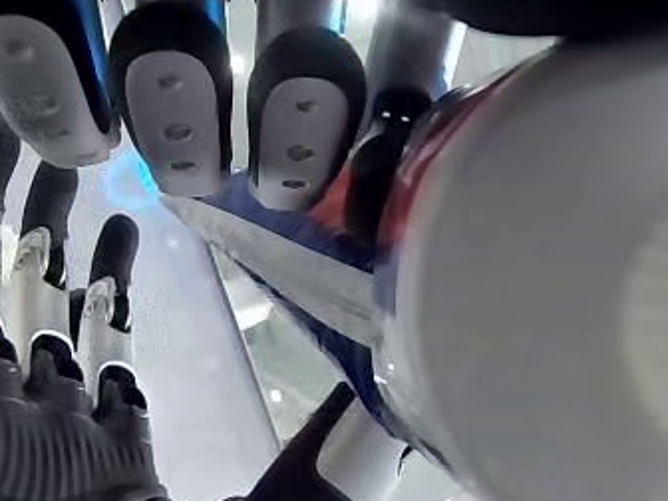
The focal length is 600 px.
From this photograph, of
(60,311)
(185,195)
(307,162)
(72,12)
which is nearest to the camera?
(72,12)

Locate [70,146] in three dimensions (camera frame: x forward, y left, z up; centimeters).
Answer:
(10.9, 4.9, 1.9)

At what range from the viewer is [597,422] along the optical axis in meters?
0.066

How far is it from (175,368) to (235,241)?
1.351ft

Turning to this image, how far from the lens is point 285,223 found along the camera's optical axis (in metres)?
0.134

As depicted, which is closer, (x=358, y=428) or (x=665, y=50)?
(x=665, y=50)

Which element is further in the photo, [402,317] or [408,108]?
[408,108]

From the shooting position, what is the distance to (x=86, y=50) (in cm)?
8.8

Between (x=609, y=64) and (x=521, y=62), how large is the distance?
1.1 centimetres

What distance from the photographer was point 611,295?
0.205ft

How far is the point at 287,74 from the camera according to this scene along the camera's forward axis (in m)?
0.089

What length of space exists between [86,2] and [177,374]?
492 millimetres

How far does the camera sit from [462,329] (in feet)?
0.229

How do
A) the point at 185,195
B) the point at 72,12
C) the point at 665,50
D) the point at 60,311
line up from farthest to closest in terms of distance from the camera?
the point at 60,311, the point at 185,195, the point at 72,12, the point at 665,50

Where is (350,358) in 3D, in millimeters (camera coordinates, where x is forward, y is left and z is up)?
(120, -3, -21)

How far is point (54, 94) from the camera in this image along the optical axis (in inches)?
3.66

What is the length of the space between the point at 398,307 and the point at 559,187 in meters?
0.023

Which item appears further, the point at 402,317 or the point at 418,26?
the point at 418,26

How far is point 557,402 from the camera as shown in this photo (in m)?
0.068

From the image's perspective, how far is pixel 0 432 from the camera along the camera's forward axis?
12.1cm

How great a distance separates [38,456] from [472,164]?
10.7cm

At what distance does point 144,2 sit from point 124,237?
0.149 meters

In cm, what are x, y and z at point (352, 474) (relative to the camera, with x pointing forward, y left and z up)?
(12.7, -0.4, -4.6)
